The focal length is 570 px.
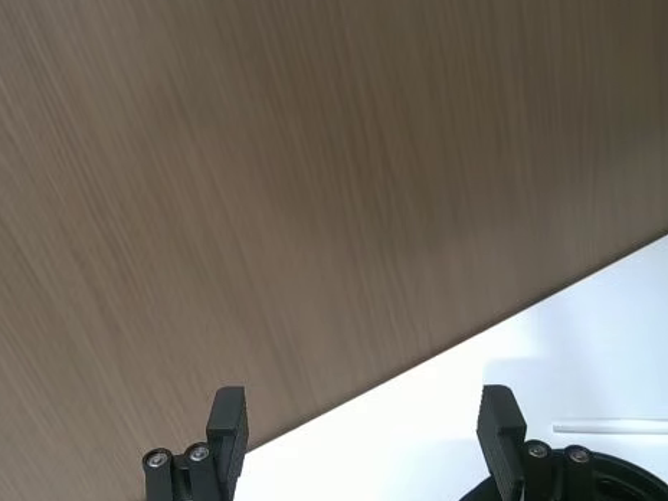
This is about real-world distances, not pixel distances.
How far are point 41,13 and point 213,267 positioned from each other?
0.165m

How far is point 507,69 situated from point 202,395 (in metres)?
0.320

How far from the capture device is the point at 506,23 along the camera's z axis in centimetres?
41.1

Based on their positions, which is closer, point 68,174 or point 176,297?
point 68,174

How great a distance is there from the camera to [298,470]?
14.92 inches

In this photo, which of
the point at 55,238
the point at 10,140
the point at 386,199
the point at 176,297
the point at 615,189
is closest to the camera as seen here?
the point at 10,140

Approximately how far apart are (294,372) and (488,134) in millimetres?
228

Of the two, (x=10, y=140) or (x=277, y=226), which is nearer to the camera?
(x=10, y=140)

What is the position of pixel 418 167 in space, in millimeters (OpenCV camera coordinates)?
(61, -59, 411)

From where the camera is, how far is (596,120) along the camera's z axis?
469mm

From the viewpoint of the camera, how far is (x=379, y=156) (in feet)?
1.297

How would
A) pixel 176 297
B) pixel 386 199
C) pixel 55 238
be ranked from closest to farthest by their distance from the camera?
pixel 55 238 < pixel 176 297 < pixel 386 199

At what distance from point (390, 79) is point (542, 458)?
291 millimetres

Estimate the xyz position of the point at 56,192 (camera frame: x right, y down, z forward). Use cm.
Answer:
(-15.4, -3.2, 31.9)

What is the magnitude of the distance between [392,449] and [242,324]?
13.1 centimetres

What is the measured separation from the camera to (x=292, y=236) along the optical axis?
384 millimetres

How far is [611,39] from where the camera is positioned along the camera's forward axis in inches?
17.86

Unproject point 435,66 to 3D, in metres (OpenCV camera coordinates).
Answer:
(0.070, -0.126, 0.396)

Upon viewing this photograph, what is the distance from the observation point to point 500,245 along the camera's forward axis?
18.11 inches

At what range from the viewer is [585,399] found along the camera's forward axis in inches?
14.27

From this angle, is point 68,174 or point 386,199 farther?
point 386,199

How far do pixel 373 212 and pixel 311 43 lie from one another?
0.388 ft

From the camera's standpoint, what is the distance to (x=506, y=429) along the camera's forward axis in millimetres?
159
